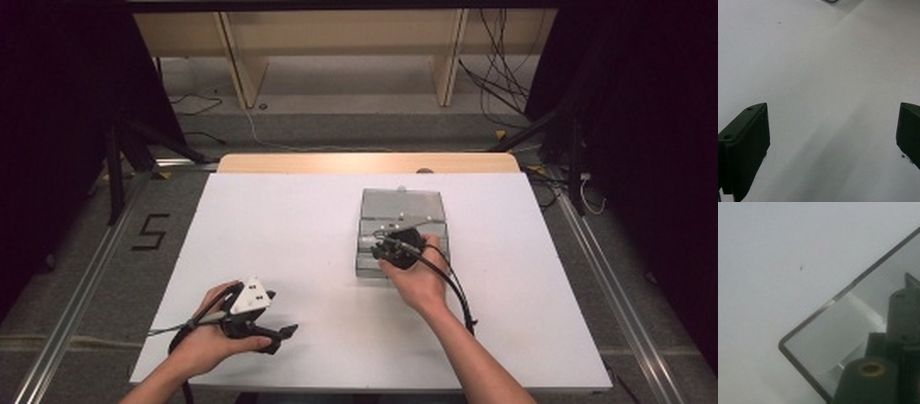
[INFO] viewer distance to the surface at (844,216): 21.2cm.
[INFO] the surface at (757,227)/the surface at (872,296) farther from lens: The surface at (757,227).
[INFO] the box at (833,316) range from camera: 13.2cm.
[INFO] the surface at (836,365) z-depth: 16.0cm.
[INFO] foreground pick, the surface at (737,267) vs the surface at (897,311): The surface at (897,311).
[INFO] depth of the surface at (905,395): 7.2cm.
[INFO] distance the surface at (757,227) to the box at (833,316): 11.3cm.
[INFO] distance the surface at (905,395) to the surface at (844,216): 15.8cm.
